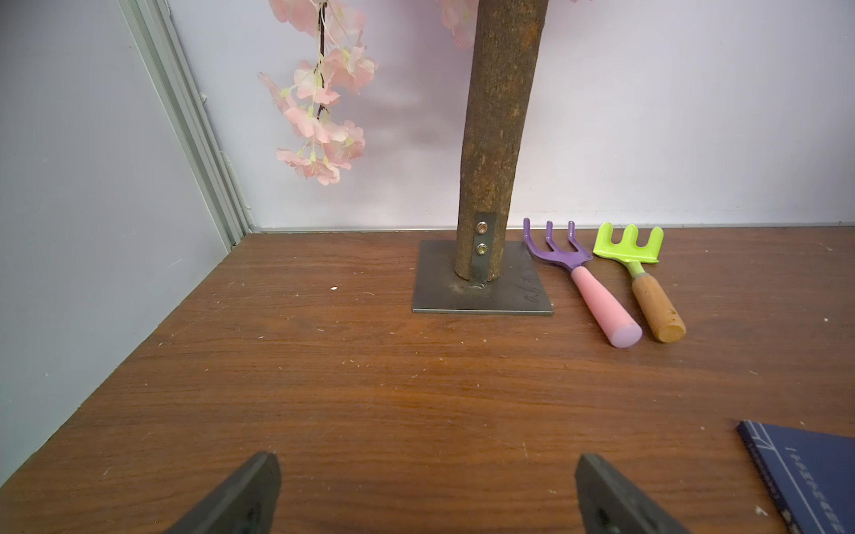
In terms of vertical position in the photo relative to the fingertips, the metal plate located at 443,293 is further up.
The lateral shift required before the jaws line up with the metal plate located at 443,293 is 2 centimetres right.
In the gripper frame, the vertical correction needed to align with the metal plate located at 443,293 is 7 centimetres down.
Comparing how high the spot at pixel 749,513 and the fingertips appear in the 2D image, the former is lower.
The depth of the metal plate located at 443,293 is 32 centimetres.
